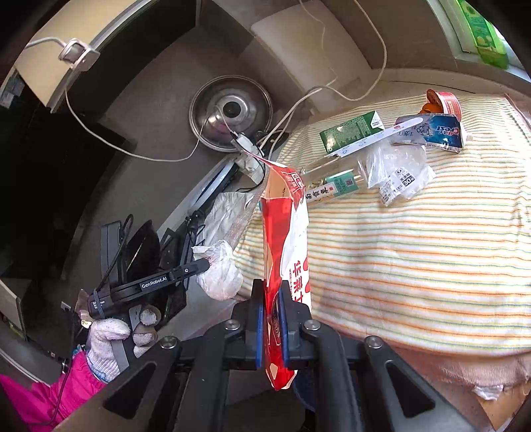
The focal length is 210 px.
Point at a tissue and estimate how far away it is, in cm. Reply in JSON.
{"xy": [217, 266], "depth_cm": 27.3}
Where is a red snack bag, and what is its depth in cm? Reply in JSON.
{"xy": [282, 232], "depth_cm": 10.6}
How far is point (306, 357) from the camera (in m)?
0.07
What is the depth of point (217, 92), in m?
0.59
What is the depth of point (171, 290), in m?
0.48
